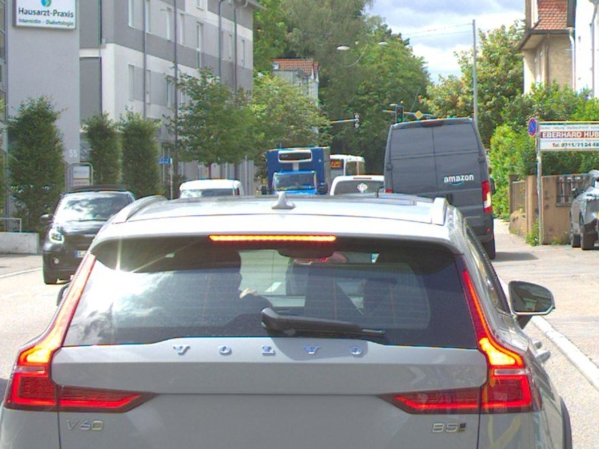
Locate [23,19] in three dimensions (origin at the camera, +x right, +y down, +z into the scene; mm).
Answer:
(-7789, -5779, 66214)

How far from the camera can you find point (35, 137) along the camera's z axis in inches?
2499

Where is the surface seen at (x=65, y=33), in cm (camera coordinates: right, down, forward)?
(-670, -544, 6700)

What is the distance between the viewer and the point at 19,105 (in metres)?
57.0

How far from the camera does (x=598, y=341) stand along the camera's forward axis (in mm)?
22623

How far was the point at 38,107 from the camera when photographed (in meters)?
66.5

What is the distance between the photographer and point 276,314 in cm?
866

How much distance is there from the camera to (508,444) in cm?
664

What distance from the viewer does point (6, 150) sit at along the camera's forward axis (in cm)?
5507

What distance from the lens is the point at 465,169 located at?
43748 millimetres

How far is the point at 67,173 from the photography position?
207ft
